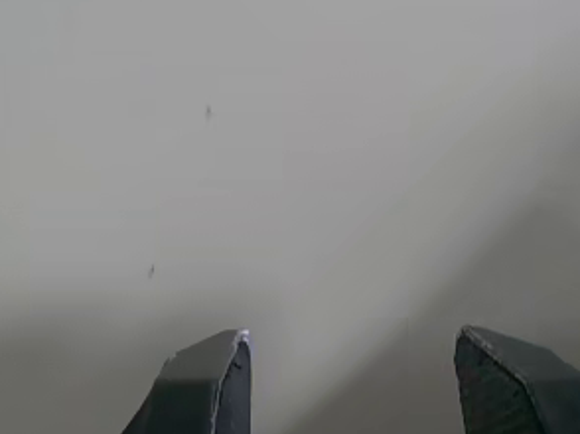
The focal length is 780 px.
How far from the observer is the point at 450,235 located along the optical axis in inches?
6.13

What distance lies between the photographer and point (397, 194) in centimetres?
15.8

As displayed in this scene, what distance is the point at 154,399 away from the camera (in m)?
0.077

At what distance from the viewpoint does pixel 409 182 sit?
159mm

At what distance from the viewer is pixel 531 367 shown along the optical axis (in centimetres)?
8.1

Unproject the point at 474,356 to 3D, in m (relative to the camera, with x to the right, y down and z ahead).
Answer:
(0.023, 0.018, 0.097)

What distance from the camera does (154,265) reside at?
14.2 cm

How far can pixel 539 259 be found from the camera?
6.14 inches

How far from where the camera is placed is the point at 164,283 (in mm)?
140

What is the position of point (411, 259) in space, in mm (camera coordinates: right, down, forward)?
(24, 8, 152)

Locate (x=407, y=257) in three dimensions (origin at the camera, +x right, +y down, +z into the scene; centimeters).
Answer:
(2.3, 0.8, 15.2)

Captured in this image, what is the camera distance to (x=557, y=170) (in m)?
0.166
